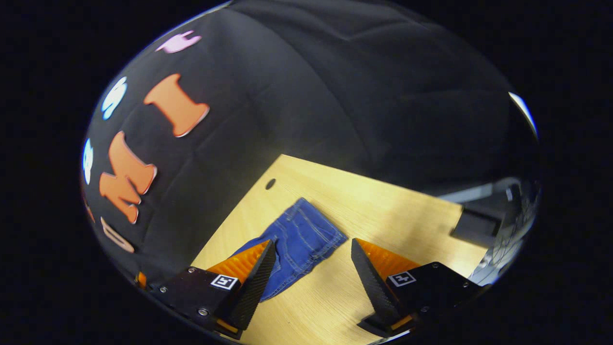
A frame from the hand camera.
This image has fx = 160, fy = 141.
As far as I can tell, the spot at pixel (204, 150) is 41.1 cm from the camera.
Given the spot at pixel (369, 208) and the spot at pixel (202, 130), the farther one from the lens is the spot at pixel (202, 130).
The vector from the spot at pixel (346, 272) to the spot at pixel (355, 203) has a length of 13.7 cm.
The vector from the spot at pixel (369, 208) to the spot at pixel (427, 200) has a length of 10.0 cm.
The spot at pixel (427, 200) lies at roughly 17.9 cm from the camera.
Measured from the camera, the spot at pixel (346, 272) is 17.8 cm away.
